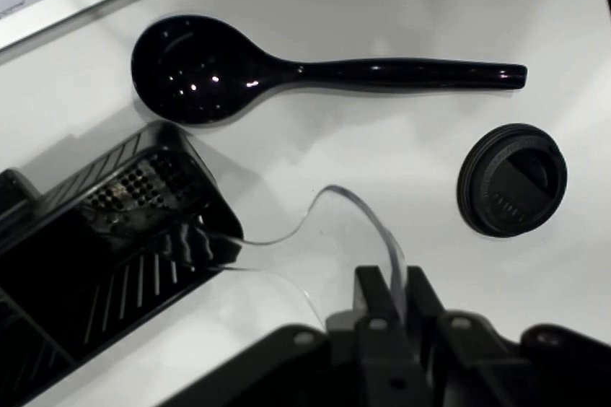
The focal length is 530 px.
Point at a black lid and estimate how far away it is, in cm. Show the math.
Location: (513, 182)
Endpoints: (459, 208), (561, 154)
Apparent size = sqrt((561 - 459)^2 + (208 - 154)^2) = 115 px
Physical size: about 7.5 cm
Depth = focal length * physical size / apparent size = 530 * 7.5 / 115 = 34.6 cm
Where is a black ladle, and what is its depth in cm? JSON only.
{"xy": [200, 73], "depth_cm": 29.0}
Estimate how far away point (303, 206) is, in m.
0.35
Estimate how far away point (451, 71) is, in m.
0.33
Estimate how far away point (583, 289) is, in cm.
42.0
